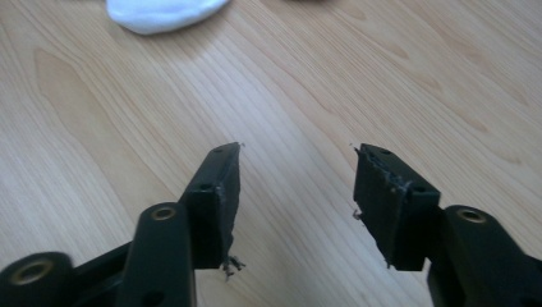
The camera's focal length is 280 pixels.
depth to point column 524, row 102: 23.8 cm
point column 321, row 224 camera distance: 16.5 cm
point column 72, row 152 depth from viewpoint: 15.4 cm
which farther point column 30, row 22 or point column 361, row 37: Point column 361, row 37
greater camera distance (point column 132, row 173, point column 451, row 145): Point column 451, row 145
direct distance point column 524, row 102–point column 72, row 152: 34.3 cm
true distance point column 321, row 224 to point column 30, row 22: 22.6 cm
